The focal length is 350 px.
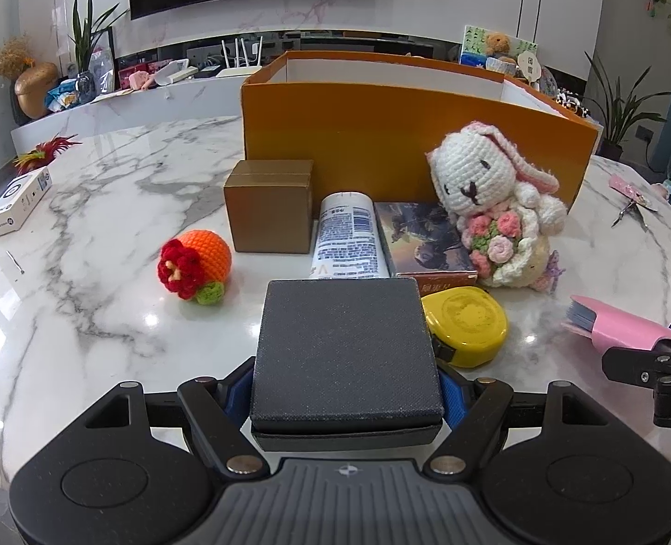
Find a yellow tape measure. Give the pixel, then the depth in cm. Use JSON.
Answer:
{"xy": [466, 324], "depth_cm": 18.3}

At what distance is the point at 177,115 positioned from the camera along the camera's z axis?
1.37 m

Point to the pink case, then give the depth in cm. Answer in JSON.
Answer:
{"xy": [623, 329], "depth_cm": 14.1}

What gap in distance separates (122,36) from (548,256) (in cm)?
209.7

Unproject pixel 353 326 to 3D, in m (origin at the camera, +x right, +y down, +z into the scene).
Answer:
(0.007, 0.021, 0.134)

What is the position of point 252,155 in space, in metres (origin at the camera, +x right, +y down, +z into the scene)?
(-0.063, -0.089, 0.249)

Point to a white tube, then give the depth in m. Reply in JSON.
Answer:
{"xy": [348, 236], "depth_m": 0.237}

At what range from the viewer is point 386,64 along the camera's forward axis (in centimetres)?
37.2

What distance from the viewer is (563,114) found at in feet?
0.85

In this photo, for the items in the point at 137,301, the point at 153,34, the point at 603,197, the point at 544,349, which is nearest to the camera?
the point at 544,349

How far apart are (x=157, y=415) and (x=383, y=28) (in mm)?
1714

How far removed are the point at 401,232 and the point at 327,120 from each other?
96 millimetres

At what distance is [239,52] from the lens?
4.399 ft

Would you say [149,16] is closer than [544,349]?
No

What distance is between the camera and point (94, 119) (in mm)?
1345

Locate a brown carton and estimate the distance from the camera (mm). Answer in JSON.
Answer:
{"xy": [269, 213], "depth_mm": 232}

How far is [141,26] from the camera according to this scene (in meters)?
1.24

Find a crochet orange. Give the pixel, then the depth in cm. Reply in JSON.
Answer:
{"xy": [197, 264], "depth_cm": 19.3}

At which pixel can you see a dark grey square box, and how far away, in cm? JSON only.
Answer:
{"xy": [346, 347], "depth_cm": 12.7}

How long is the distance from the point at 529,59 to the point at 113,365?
1878 millimetres

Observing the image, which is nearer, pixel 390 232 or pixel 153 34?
pixel 390 232

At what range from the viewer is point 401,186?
0.27m

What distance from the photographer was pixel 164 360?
18.3cm
